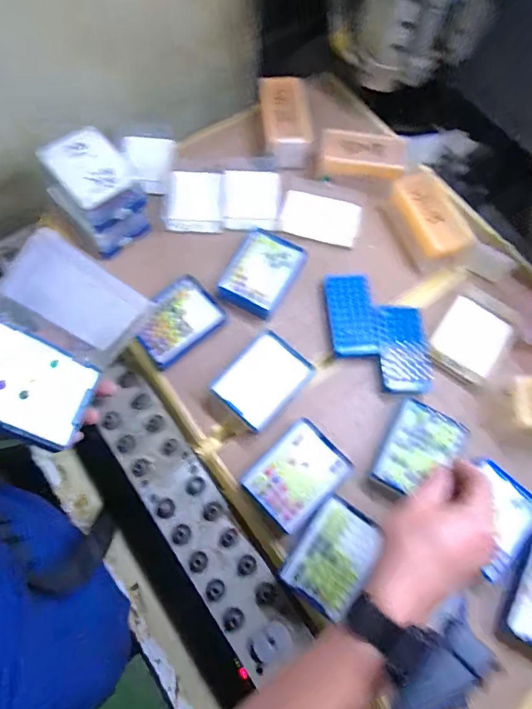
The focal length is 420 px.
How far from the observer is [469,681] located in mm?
263

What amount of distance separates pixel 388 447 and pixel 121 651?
15.39 inches

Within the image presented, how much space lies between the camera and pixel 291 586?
434 mm

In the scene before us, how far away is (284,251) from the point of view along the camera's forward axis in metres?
0.57

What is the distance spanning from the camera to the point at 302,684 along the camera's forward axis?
1.011 ft

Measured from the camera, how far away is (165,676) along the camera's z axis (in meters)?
0.49

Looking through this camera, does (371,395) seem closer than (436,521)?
No

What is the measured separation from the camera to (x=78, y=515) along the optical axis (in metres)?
0.54

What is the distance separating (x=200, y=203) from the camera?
25.25 inches

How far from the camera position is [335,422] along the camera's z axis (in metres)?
0.52

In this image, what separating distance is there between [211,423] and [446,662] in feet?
1.07

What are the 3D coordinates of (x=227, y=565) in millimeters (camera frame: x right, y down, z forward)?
(-43, 238, 475)

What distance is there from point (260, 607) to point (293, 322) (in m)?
0.34

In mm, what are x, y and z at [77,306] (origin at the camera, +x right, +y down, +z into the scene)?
(-169, -43, 378)

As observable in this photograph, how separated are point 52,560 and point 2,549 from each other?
59mm

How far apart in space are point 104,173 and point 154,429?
31.6 cm

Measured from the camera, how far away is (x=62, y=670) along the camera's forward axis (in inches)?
14.02

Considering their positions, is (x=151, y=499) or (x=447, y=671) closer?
(x=447, y=671)

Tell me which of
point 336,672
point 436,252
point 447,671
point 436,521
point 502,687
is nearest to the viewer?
point 447,671

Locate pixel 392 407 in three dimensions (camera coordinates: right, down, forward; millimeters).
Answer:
(158, 66, 526)

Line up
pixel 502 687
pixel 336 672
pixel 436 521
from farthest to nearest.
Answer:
pixel 502 687
pixel 436 521
pixel 336 672

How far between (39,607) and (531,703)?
1.568ft
